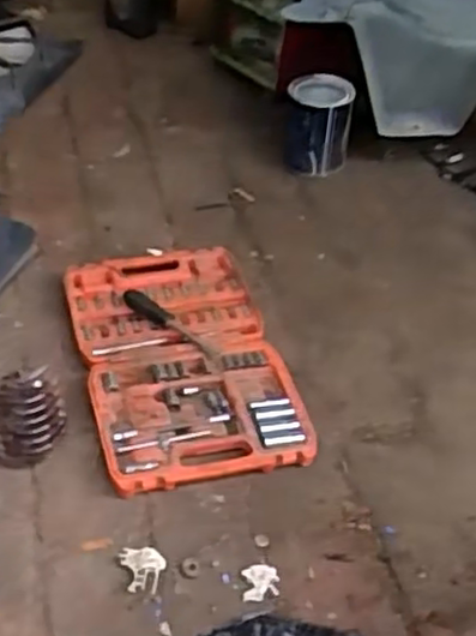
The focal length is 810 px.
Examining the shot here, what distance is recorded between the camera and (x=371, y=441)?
99.8cm

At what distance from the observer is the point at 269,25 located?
4.677ft

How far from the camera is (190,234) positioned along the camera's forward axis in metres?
1.238

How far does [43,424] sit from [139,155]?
0.613 m

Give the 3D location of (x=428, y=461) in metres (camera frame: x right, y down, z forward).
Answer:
(0.227, 0.172, 0.981)

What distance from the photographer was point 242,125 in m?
1.430

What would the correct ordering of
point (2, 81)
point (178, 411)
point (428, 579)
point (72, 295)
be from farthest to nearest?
point (2, 81), point (72, 295), point (178, 411), point (428, 579)

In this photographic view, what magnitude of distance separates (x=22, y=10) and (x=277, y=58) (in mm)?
608

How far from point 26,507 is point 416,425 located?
48.2 cm

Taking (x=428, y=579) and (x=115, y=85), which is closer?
(x=428, y=579)

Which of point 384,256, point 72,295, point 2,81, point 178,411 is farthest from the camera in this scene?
point 2,81

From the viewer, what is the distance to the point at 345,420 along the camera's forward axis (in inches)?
40.25

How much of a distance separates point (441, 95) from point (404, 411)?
55.2 centimetres

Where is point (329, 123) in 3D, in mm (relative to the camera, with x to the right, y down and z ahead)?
(142, -304, 1305)

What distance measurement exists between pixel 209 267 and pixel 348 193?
1.034 feet

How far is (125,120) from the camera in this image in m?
1.436

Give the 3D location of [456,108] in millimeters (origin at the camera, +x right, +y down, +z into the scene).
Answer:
(342, -328, 1324)

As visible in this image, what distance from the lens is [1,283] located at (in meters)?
1.114

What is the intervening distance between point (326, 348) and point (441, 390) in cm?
15.6

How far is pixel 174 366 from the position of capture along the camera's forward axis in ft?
3.338

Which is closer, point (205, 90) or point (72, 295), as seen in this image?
point (72, 295)

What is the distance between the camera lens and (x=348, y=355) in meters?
1.082

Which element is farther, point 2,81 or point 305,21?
point 2,81
